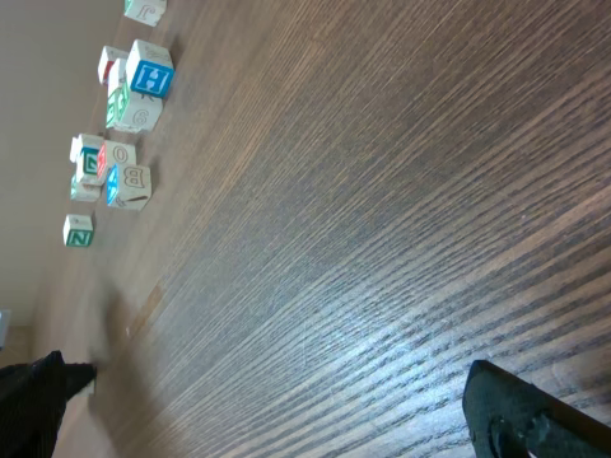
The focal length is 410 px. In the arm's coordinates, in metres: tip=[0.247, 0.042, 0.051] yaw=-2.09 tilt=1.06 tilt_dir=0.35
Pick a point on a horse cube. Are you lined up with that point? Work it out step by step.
Horse cube: at (126, 186)
Where the gripper would land if lowered straight down: (428, 356)
Error right in the image ≈ -0.260 m
Error up in the image ≈ 0.109 m
Image right, in the arm's axes = (cos(yaw), sin(yaw)) = (cos(-2.09), sin(-2.09)) = (-0.496, -0.868)
Image up, in the arm's axes = (-sin(yaw), cos(yaw)) = (0.868, -0.496)
Move = error right · image right + error up · image up = -0.260 · (-0.496, -0.868) + 0.109 · (0.868, -0.496) = (0.224, 0.172) m
Goal = tip + move = (0.247, 0.042) + (0.224, 0.172) = (0.471, 0.214) m
Length of the move = √(0.224² + 0.172²) = 0.282 m
Lined up (within 0.02 m)? 0.282 ≥ 0.02, so no
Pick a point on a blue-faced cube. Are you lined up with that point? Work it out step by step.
Blue-faced cube: at (149, 65)
Where the gripper would land if lowered straight down: (428, 356)
Error right in the image ≈ -0.223 m
Error up in the image ≈ 0.202 m
Image right, in the arm's axes = (cos(yaw), sin(yaw)) = (cos(-2.09), sin(-2.09)) = (-0.496, -0.868)
Image up, in the arm's axes = (-sin(yaw), cos(yaw)) = (0.868, -0.496)
Move = error right · image right + error up · image up = -0.223 · (-0.496, -0.868) + 0.202 · (0.868, -0.496) = (0.286, 0.093) m
Goal = tip + move = (0.247, 0.042) + (0.286, 0.093) = (0.533, 0.135) m
Length of the move = √(0.286² + 0.093²) = 0.301 m
Lined up (within 0.02 m)? 0.301 ≥ 0.02, so no
